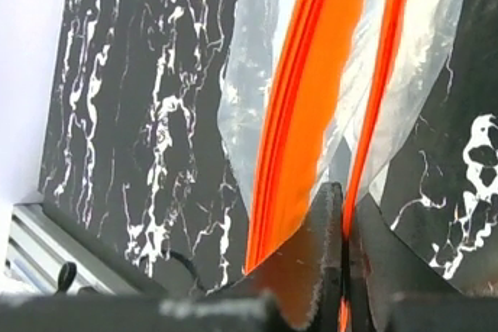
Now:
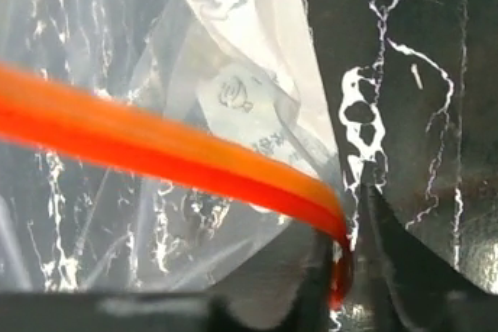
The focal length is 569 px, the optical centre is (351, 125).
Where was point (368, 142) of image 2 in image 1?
[487, 184]
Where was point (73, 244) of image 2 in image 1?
[165, 214]
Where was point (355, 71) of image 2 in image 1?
[487, 118]
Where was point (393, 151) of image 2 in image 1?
out of view
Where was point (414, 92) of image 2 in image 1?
out of view
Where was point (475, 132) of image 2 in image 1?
out of view
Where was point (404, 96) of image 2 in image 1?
out of view
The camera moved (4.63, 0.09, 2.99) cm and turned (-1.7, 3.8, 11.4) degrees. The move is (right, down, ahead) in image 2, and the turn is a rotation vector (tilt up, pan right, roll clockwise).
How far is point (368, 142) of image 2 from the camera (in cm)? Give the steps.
Match in image 1: (487, 184)
Lens distortion: small
With the camera's turn undone = (487, 184) rotated by (1.7, -3.8, -11.4) degrees = (455, 143)
Shift in x = 455 - 368 = 87 px
Pixels from centre = 455 - 351 = 104 px
Depth = (focal length * move right - pixels from centre * move ahead) / shift = (569 * 4.63 - 104 * 2.99) / 87 = (2634.47 - 310.96) / 87 = 2323.51 / 87 = 26.7 cm
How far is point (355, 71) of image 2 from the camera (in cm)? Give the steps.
Match in image 1: (487, 118)
Lens distortion: small
With the camera's turn undone = (487, 118) rotated by (1.7, -3.8, -11.4) degrees = (442, 79)
Shift in x = 442 - 355 = 87 px
Pixels from centre = 442 - 351 = 91 px
Depth = (focal length * move right - pixels from centre * move ahead) / shift = (569 * 4.63 - 91 * 2.99) / 87 = (2634.47 - 272.09) / 87 = 2362.38 / 87 = 27.2 cm
